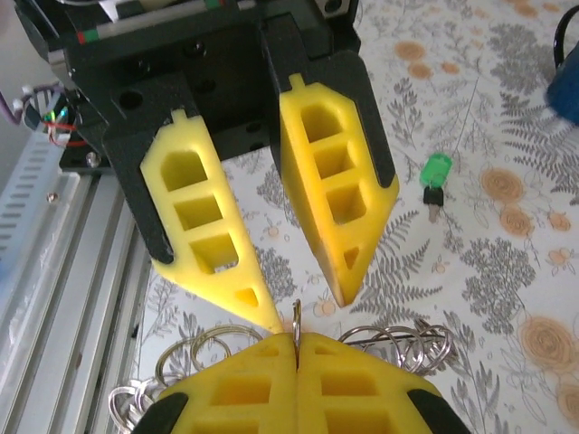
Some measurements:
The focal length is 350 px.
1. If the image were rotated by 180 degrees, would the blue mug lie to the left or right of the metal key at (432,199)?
left
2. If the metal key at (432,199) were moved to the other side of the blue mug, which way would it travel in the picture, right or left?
right
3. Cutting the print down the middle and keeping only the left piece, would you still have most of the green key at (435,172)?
no
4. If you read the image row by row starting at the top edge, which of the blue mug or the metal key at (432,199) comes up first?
the blue mug
